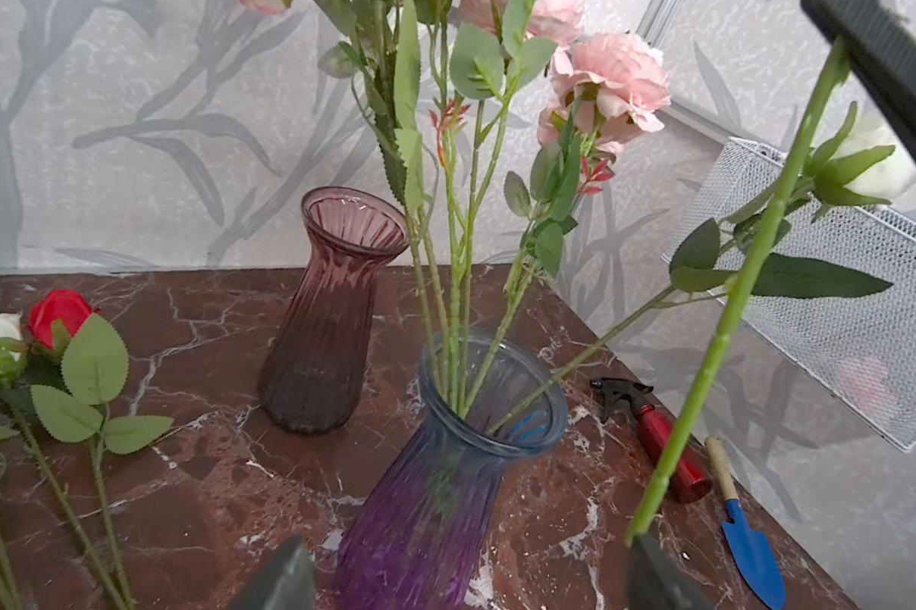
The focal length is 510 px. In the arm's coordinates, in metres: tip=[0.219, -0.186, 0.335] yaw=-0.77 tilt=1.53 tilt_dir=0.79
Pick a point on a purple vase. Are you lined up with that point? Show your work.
Purple vase: pixel (444, 491)
Spot straight below the gripper: below the picture
Error right in the picture ≈ 0.056 m
Error up in the picture ≈ 0.165 m
Picture right, in the arm's axes = (cos(yaw), sin(yaw)) = (cos(-0.77), sin(-0.77)) = (0.718, -0.696)
Picture up, in the arm's axes = (-sin(yaw), cos(yaw)) = (0.696, 0.718)
Move = error right * picture right + error up * picture up = 0.056 * (0.718, -0.696) + 0.165 * (0.696, 0.718) = (0.155, 0.079) m
Target = tip + move = (0.219, -0.186) + (0.155, 0.079) = (0.374, -0.107) m
Distance to move = sqrt(0.155^2 + 0.079^2) = 0.174 m
Lined up (within 0.02 m)? 0.174 >= 0.02, so no
